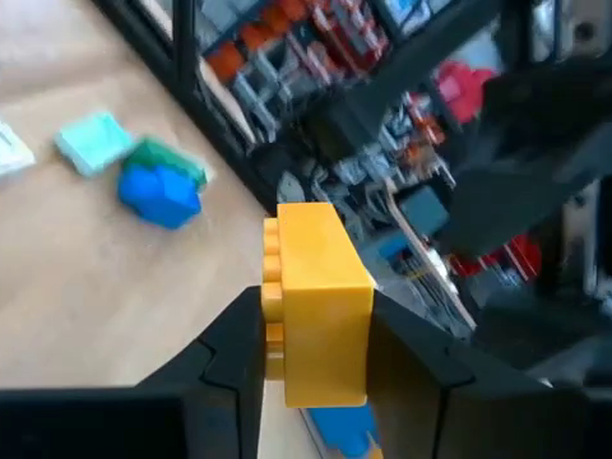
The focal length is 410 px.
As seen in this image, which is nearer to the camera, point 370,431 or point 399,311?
point 399,311

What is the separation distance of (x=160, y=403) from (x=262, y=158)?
471mm

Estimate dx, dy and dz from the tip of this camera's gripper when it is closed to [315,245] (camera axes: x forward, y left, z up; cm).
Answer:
(0.0, -0.2, 1.5)

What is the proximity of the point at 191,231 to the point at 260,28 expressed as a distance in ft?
7.116

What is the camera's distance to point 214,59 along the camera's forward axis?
2274mm

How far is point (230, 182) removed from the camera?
0.466m

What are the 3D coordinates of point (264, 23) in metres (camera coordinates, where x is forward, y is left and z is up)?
(2.201, 0.229, 1.112)

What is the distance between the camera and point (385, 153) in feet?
6.829

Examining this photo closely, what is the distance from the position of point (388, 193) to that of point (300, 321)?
2.199 meters

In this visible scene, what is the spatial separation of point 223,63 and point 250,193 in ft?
6.682

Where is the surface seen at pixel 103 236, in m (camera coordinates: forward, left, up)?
(0.257, 0.133, -0.005)

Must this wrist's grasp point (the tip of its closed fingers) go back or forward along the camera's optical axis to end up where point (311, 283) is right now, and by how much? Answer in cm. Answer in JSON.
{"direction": "back", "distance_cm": 2.0}

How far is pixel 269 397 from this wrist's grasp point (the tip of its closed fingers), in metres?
0.236

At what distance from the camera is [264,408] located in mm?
304

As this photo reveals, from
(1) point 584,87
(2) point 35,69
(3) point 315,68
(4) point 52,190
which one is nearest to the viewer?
(1) point 584,87

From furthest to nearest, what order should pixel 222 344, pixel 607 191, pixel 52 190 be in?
pixel 52 190, pixel 607 191, pixel 222 344

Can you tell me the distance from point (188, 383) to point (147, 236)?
258 mm

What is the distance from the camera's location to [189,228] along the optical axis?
346mm

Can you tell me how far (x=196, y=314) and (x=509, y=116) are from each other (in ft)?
0.764

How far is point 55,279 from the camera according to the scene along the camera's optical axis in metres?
0.211

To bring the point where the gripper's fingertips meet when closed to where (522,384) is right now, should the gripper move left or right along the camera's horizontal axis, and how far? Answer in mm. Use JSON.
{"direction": "right", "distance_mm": 30}

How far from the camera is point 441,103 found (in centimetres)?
197.2

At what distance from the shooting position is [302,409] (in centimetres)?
33.9

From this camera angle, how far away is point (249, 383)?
6.8cm

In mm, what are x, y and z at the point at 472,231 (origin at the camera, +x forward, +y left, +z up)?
(129, -50, -1)

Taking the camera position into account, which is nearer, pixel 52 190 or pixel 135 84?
pixel 52 190
